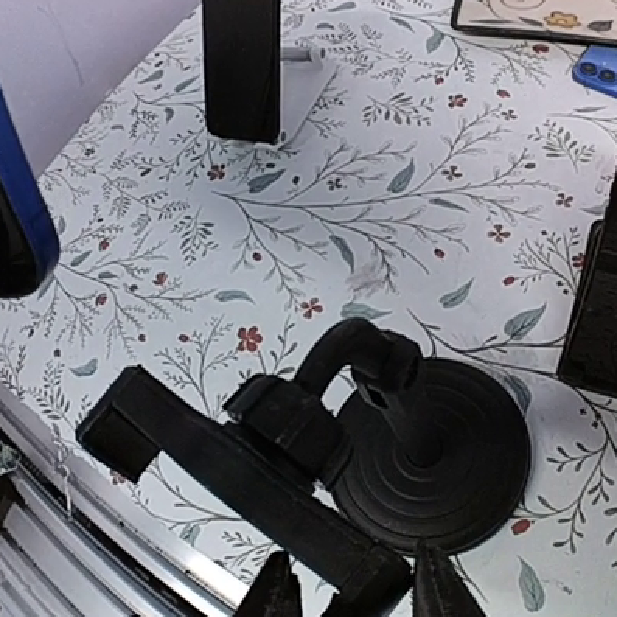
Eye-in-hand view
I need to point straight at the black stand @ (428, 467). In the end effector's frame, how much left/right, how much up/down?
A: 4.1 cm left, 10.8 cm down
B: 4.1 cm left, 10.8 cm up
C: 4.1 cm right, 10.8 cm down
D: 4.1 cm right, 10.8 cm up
C: 4.1 cm right, 10.8 cm down
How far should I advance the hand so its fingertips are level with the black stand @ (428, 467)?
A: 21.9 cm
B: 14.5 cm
B: 14.5 cm
